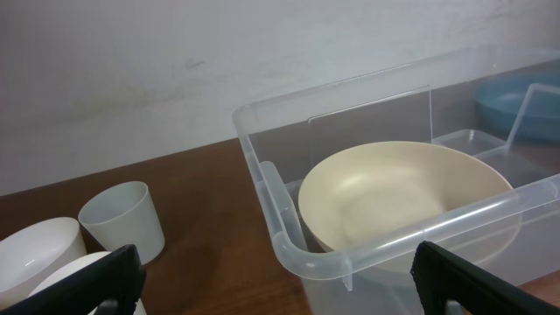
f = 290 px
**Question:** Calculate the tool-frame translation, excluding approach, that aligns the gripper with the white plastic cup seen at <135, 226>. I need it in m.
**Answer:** The gripper should go 0.160 m left and 0.131 m down.

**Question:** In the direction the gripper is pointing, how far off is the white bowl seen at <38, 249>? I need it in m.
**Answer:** 0.206 m along the approach axis.

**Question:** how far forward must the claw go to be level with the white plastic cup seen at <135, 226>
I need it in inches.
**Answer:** Estimated 6.8 in.

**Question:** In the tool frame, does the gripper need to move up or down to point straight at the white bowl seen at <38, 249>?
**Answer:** For pointing at the white bowl seen at <38, 249>, the required vertical shift in the gripper's frame is down.

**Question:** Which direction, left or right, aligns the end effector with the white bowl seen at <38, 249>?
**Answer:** I'm going with left.

